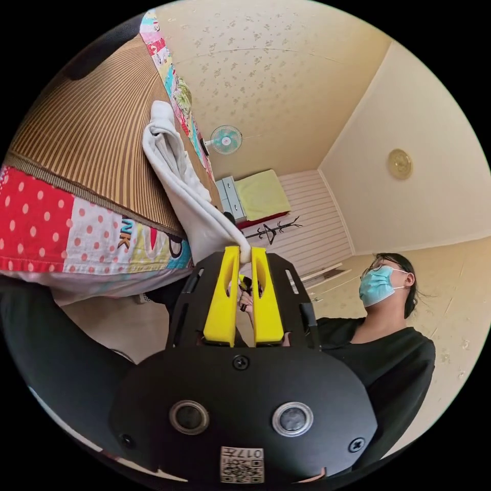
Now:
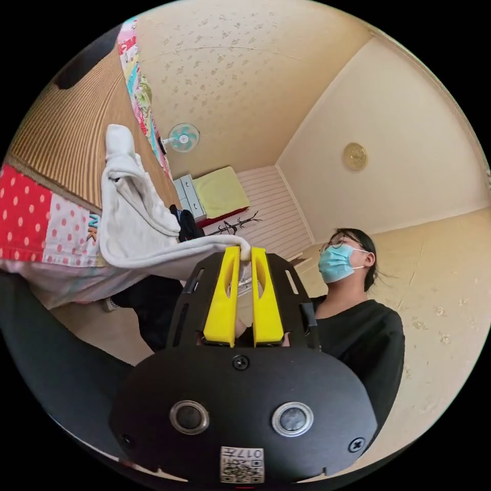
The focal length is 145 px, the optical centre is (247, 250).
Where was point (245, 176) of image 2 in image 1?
[287, 180]
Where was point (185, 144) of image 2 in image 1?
[227, 146]
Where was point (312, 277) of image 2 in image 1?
[349, 292]
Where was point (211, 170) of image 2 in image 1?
[253, 173]
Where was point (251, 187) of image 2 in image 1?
[293, 191]
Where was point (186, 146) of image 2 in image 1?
[228, 148]
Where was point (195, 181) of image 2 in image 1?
[236, 183]
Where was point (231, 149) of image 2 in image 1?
[274, 152]
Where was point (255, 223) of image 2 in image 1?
[296, 228]
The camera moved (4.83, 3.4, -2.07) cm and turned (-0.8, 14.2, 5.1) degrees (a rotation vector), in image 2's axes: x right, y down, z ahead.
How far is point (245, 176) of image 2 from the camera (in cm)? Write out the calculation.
In image 1: (287, 180)
Lens distortion: too large to triangulate
Depth ≈ 342.1 cm
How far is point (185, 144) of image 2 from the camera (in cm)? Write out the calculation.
In image 1: (227, 146)
Lens distortion: too large to triangulate
Depth ≈ 149.1 cm
